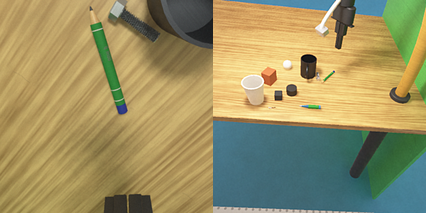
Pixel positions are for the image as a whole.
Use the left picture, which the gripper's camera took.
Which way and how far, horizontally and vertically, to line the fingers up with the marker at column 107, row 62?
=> 0.7 inches to the left; 2.3 inches up.
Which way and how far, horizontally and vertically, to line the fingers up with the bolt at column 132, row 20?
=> 0.3 inches to the right; 3.9 inches up.
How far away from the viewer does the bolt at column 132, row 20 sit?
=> ~7.9 inches.
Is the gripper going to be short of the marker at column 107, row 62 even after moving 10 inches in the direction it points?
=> No.
